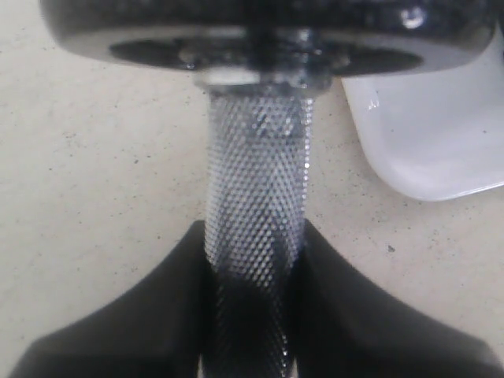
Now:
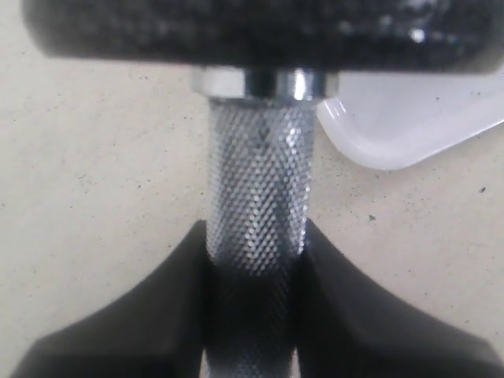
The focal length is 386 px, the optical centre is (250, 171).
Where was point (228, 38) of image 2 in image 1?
moved
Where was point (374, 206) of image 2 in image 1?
[396, 237]
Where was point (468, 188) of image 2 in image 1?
[498, 236]
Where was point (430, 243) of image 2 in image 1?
[447, 289]
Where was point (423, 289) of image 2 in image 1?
hidden
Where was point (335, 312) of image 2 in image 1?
on the gripper
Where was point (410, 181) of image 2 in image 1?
[439, 216]
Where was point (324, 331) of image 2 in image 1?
on the gripper
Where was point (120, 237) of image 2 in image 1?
[102, 215]
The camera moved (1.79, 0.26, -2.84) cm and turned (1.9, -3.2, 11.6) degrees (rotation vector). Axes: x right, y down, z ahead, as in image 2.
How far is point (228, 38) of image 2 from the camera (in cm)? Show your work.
Same point in image 1: it moved, so can't triangulate
Depth by eye ≈ 5.9 cm
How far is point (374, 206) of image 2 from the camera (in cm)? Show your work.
Same point in image 1: (396, 237)
Lens distortion: small
Without the rotation = (396, 237) rotated by (-1.9, 3.2, -11.6) degrees = (434, 218)
Disparity in x = 434 - 374 = 60 px
Pixels from centre = 434 - 250 = 184 px
Depth = (focal length * move right - pixels from centre * move ahead) / disparity = (386 * 1.79 - 184 * (-2.84)) / 60 = (690.94 - (-522.56)) / 60 = 1213.5 / 60 = 20.2 cm
